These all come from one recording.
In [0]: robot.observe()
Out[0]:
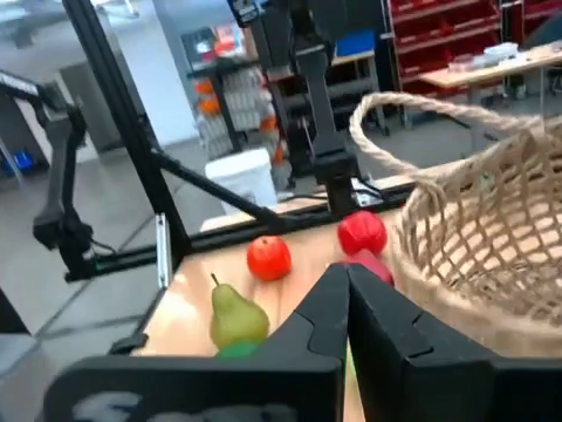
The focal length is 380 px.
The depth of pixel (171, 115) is 5.11 metres.
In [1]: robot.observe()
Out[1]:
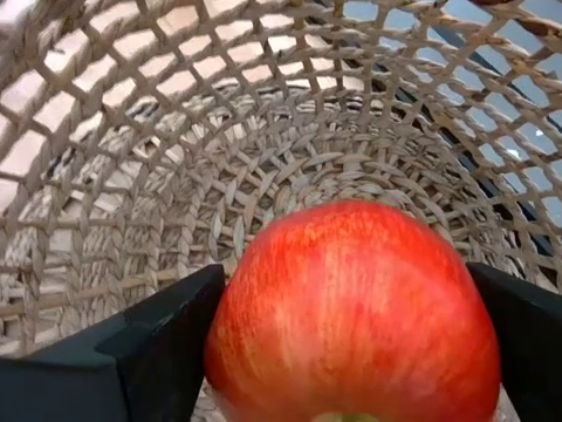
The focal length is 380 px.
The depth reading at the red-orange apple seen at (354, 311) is 0.07 metres.
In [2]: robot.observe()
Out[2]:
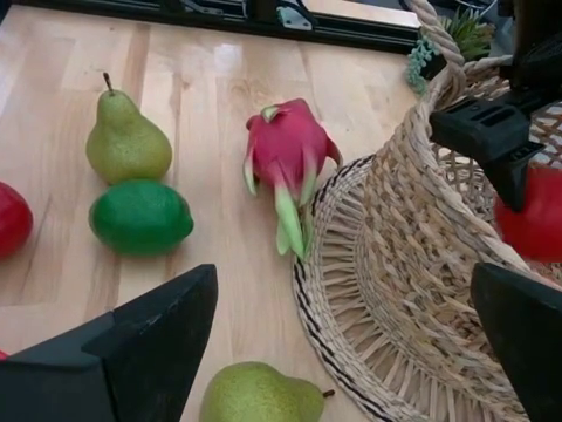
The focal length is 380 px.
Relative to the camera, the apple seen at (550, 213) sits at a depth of 0.26 metres.
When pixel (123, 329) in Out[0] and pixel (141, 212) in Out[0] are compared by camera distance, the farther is pixel (141, 212) in Out[0].
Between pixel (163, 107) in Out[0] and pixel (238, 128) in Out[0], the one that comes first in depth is pixel (238, 128) in Out[0].
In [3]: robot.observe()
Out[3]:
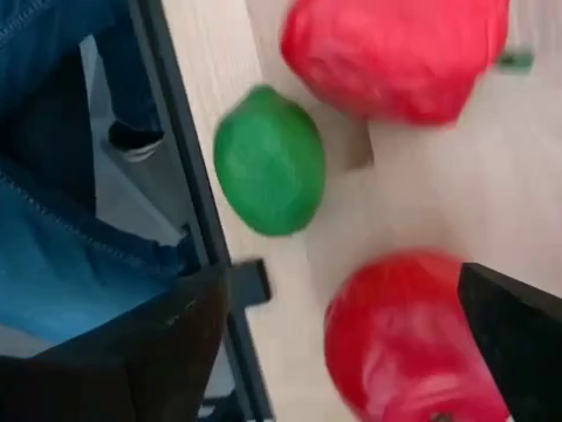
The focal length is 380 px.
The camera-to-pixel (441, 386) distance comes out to 0.13 metres.
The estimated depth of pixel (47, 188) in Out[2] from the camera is 0.38 metres.
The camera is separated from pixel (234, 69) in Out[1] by 0.25 metres.
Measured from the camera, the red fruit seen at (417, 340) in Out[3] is 0.14 metres away.
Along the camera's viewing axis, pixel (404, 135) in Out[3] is 0.18 metres out.
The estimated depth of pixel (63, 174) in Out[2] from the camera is 0.40 metres.
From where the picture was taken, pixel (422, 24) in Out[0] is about 3.66 metres away.
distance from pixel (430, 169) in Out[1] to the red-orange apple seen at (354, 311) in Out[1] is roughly 0.24 metres
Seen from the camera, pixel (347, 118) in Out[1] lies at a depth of 0.29 metres.
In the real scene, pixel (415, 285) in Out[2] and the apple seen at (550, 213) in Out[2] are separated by 0.12 metres, point to point.
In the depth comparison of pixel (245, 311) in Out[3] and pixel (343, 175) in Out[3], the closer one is pixel (343, 175) in Out[3].
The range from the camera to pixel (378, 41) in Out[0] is 3.76 metres.
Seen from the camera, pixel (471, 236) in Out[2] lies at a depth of 0.20 metres.
